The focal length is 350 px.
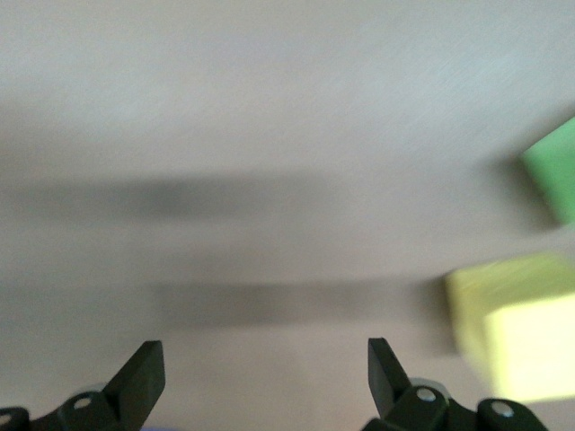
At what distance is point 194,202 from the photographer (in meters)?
0.242

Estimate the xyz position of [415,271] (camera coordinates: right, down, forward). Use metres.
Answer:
(0.087, 0.038, 0.239)

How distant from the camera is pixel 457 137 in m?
0.218

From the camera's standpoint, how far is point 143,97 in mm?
231

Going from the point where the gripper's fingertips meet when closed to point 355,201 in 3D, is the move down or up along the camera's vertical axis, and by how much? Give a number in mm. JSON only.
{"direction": "up", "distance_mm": 70}

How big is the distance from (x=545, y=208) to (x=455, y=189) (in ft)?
0.195

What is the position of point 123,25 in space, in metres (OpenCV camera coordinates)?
(-0.107, -0.124, 0.222)

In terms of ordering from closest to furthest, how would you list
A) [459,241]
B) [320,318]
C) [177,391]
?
1. [459,241]
2. [320,318]
3. [177,391]

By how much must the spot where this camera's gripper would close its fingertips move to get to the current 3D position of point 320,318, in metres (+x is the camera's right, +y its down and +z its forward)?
(0.033, 0.014, 0.089)

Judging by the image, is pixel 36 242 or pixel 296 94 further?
pixel 36 242

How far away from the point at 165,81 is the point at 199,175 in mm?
65

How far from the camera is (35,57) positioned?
0.232m

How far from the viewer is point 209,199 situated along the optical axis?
0.241m

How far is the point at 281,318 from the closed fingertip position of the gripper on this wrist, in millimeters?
93

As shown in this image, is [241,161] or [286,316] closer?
[241,161]

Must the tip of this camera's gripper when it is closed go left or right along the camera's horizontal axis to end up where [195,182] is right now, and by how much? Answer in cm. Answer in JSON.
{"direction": "left", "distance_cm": 5.4}

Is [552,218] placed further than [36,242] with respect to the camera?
No

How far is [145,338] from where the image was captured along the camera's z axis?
10.44 inches

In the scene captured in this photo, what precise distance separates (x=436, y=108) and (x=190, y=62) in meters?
0.159

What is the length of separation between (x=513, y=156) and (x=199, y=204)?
0.681ft

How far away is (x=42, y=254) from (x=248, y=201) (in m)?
0.162

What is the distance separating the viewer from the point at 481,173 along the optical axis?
222 mm

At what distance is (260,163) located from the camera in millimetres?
233

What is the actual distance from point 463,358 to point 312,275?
0.126m

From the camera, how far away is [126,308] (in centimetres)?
26.0

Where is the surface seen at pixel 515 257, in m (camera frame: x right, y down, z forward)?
(0.152, 0.027, 0.232)

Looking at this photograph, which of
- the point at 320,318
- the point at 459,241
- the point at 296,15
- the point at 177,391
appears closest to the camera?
the point at 296,15
